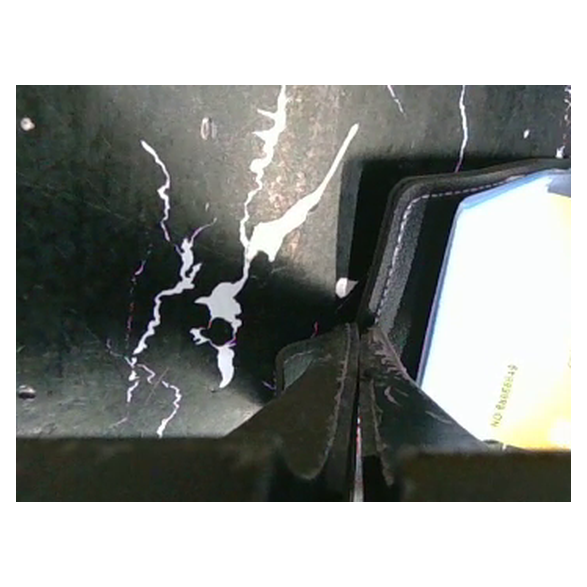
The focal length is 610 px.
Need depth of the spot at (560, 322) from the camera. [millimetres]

173 mm.

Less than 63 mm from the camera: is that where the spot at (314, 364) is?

No

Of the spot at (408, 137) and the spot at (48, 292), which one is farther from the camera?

The spot at (408, 137) lies farther out.

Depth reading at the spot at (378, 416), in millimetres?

Looks like 89 mm.

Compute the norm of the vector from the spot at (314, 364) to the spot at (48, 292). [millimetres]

It comes to 48 mm.

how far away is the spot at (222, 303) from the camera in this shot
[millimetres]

Looks like 131 mm.

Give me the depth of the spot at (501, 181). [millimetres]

Close to 150 mm.

